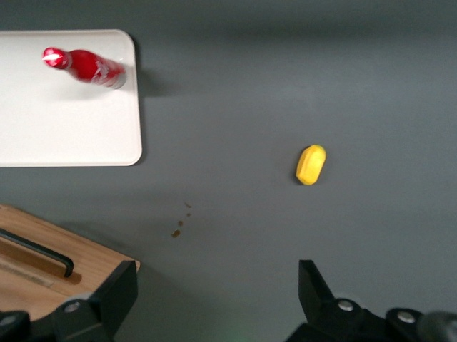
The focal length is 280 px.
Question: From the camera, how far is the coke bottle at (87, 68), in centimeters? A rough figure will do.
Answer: 43 cm.

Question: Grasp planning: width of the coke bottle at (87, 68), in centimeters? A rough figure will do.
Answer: 5 cm.

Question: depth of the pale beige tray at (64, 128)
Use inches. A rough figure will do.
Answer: 22 in.

